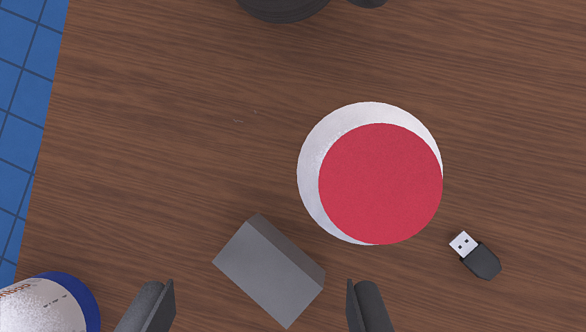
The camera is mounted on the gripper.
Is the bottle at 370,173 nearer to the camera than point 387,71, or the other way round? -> bottle at 370,173
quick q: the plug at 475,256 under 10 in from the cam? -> Yep
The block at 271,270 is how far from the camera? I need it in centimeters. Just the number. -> 21.3
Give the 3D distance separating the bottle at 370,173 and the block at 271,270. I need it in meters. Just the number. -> 0.138
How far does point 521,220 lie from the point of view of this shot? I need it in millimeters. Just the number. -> 223
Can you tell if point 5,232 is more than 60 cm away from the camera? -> Nope
